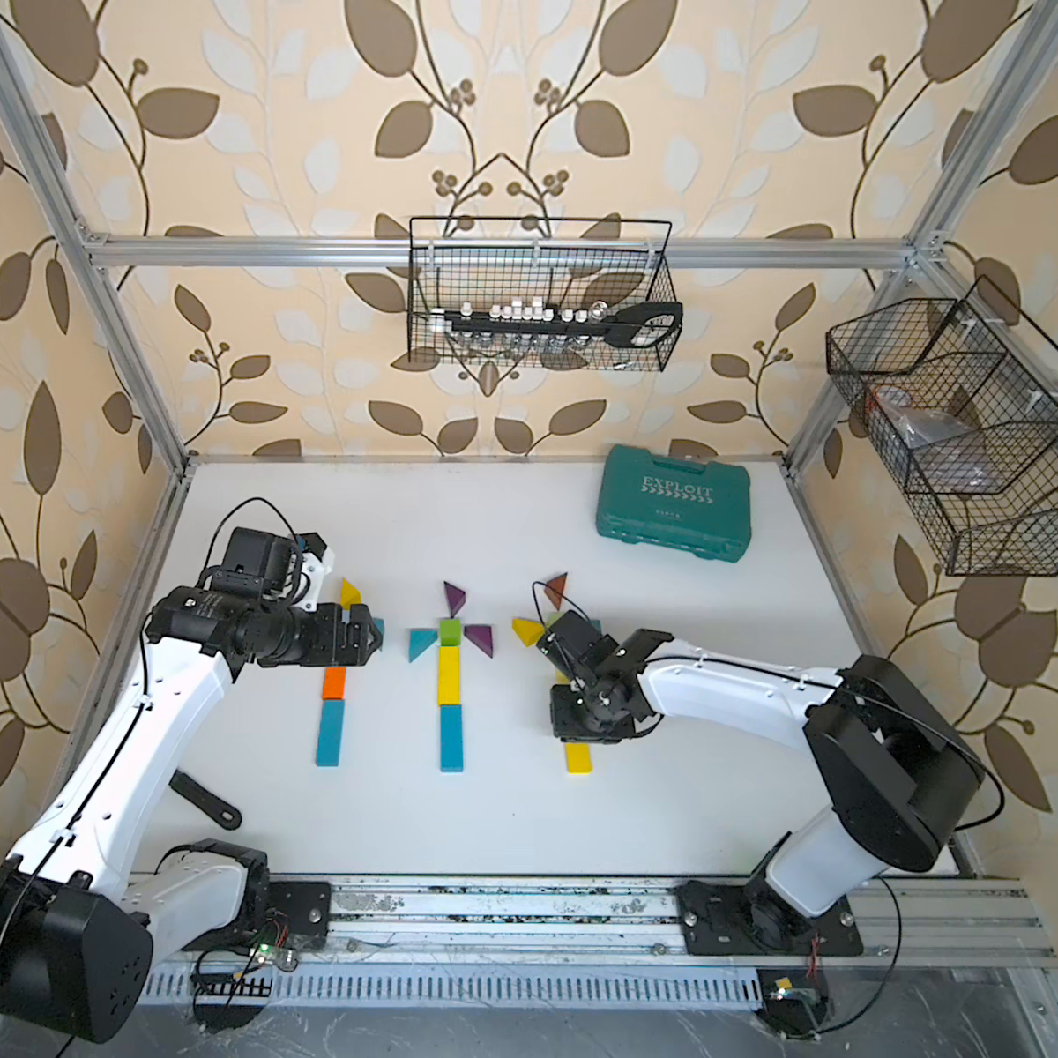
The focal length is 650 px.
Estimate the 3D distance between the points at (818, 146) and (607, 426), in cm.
50.6
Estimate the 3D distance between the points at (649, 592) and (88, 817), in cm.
85.3
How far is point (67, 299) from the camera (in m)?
0.940
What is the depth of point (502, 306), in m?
0.813
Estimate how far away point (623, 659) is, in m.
0.659
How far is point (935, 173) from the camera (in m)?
0.865
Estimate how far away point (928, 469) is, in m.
0.731
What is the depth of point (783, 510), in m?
1.162
